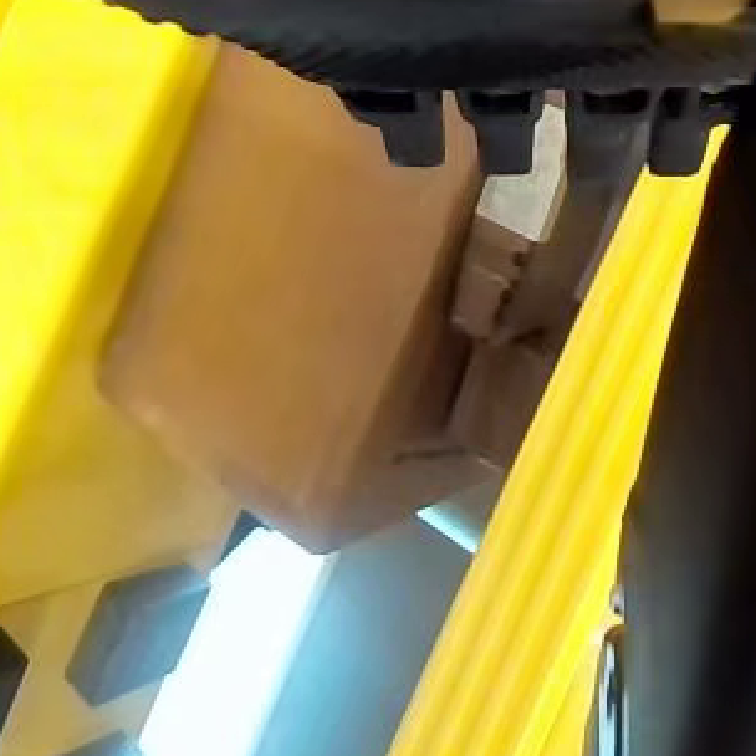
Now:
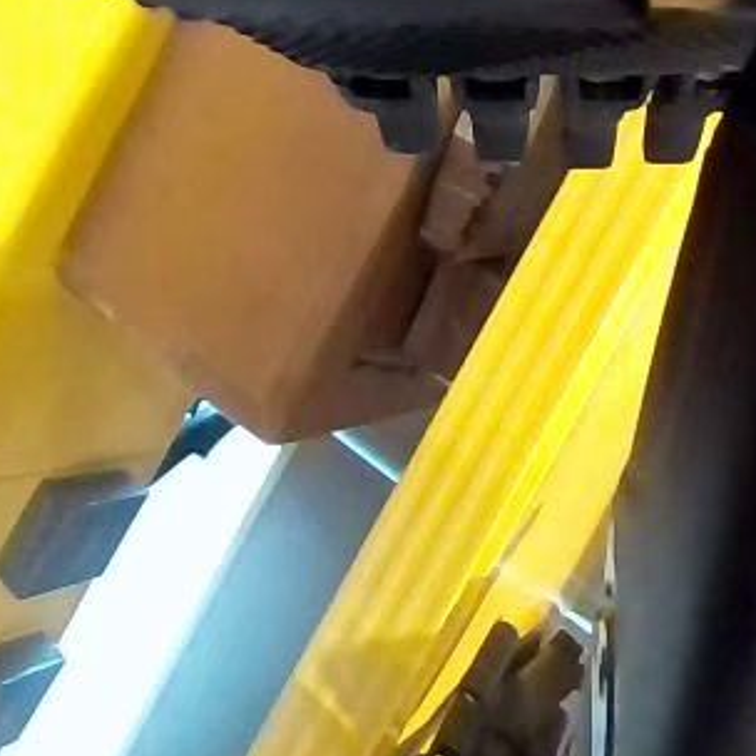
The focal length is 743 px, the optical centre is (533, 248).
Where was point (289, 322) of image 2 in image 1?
[326, 421]
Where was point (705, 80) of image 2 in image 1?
on the gripper
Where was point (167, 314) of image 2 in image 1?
[206, 420]
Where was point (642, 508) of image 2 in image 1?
on the gripper
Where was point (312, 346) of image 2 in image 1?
[351, 445]
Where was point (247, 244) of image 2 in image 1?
[278, 343]
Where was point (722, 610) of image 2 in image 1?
on the gripper
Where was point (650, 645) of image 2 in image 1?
on the gripper
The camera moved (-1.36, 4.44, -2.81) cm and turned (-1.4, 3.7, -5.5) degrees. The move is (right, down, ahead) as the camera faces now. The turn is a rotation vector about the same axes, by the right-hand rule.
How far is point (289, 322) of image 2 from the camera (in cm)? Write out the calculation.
Match in image 1: (326, 421)
Lens distortion: small
Without the rotation = (326, 421) rotated by (1.4, -3.7, 5.5) degrees = (259, 382)
Disparity in y = 382 − 322 = 60 px
Pixels from centre = 382 − 248 = 134 px
Depth = (focal length × move down − pixels from centre × move ahead) ÷ disparity = (743 × 4.44 − 134 × (-2.81)) ÷ 60 = (3298.92 − (-376.54)) ÷ 60 = 3675.46 ÷ 60 = 61.3 cm
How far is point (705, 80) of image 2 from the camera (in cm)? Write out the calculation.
Match in image 1: it moves with the camera, so can't triangulate
Estimated depth ≈ 11.3 cm
